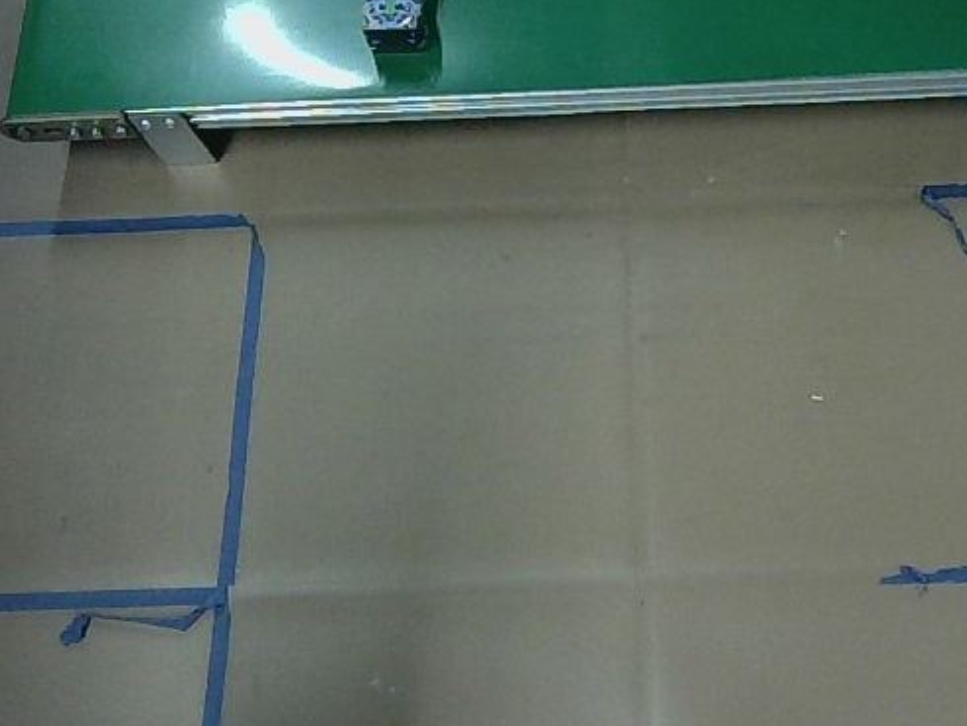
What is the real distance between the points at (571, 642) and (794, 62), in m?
0.366
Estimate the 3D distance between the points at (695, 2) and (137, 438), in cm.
43.6
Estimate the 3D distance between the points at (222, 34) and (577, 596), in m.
0.412
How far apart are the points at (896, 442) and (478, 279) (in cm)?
27.5
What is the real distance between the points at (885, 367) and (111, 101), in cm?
50.5
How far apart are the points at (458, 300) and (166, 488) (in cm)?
20.7
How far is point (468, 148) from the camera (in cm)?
90.7
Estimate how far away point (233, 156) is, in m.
0.914
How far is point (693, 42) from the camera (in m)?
0.855
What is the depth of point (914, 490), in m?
0.798
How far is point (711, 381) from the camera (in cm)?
83.2
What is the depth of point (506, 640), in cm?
77.6
